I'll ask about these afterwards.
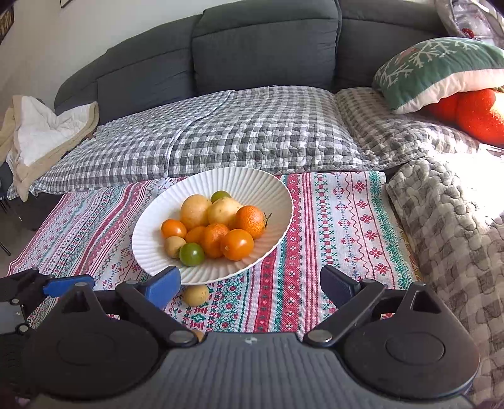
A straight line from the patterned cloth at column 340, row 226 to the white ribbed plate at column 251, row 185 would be 5.4 inches long.
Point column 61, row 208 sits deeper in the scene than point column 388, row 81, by 4.4 inches.
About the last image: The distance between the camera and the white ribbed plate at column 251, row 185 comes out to 13.3 inches.
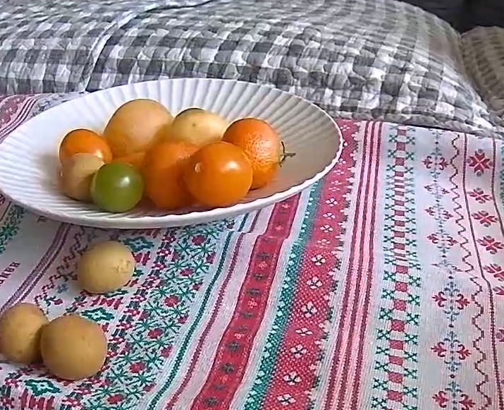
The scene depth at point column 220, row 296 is 9.5 inches.
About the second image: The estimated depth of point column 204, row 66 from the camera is 18.2 inches.
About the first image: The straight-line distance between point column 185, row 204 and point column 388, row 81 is 18.4 inches.
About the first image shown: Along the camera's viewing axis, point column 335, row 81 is 27.3 inches out.
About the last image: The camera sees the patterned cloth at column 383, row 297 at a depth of 9.3 inches.
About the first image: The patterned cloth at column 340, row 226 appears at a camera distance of 11.0 inches.
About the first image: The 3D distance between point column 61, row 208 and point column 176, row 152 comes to 15.0 inches.
